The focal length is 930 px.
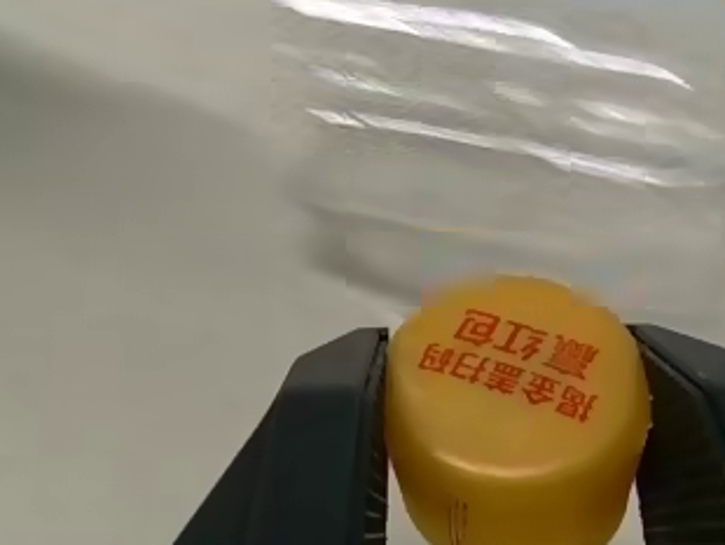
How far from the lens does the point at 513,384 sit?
0.08 meters

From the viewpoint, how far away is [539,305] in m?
0.09

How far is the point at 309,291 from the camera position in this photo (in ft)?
0.59

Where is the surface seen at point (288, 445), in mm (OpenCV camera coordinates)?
(-6, 14, 74)

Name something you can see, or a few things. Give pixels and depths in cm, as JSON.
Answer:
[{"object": "yellow cap", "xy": [515, 422], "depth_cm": 8.1}]

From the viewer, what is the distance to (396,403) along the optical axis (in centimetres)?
8.6

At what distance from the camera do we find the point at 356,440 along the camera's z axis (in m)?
0.07

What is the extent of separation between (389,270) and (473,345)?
95mm

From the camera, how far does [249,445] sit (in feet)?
0.25

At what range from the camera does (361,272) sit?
182mm

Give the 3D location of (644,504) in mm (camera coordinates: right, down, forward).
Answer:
(29, 24, 92)

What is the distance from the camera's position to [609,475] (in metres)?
0.08

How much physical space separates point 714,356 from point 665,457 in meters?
0.01
